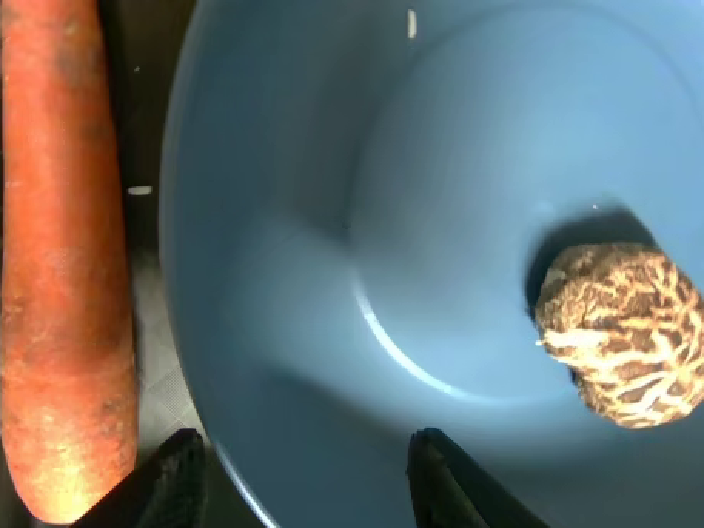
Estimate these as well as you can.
Is the pointing axis of your fingers within 2.5 cm of the orange carrot @ (68, 399)? Answer: no
I'd like the distance from the camera to the orange carrot @ (68, 399). Give it in cm. Round it. Number only. Answer: 11
